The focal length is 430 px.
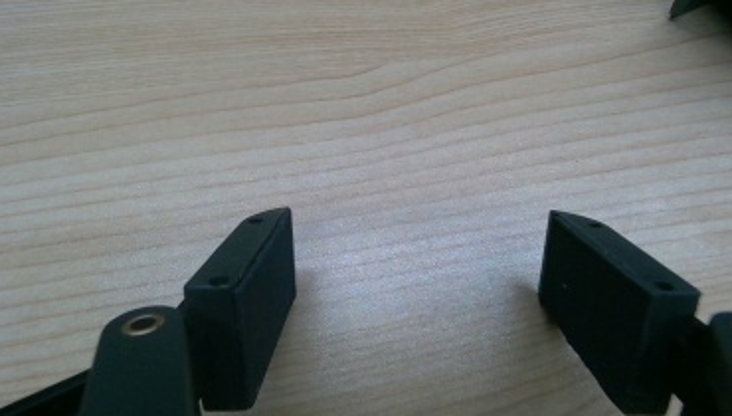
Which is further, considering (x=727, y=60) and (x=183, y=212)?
(x=727, y=60)

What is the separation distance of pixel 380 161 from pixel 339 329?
0.053 meters

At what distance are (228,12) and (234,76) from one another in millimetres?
35

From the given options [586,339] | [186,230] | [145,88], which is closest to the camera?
[586,339]

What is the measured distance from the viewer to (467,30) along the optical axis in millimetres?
162

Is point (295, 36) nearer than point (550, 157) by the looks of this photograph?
No

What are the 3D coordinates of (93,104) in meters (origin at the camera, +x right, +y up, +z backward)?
(-0.091, 0.035, -0.146)

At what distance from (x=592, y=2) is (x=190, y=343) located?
18.8 centimetres

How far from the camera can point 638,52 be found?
0.511 ft

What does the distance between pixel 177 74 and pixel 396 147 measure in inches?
3.24

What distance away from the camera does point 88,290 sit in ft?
0.374

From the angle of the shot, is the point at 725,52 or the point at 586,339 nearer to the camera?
the point at 586,339

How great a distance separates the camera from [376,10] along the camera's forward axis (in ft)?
0.551

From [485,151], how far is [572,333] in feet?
0.221

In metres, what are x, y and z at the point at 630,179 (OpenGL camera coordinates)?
(0.081, 0.009, -0.129)

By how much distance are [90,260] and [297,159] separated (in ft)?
0.209

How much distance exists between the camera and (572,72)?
151mm

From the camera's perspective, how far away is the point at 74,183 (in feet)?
0.429

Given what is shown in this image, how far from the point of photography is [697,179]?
0.420 feet

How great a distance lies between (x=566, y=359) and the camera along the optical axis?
0.103 meters

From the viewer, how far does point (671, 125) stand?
0.139 meters

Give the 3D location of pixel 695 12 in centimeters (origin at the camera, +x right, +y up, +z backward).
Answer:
(13.0, 7.7, -16.6)

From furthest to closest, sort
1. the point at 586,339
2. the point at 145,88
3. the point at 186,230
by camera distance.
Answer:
the point at 145,88 > the point at 186,230 > the point at 586,339
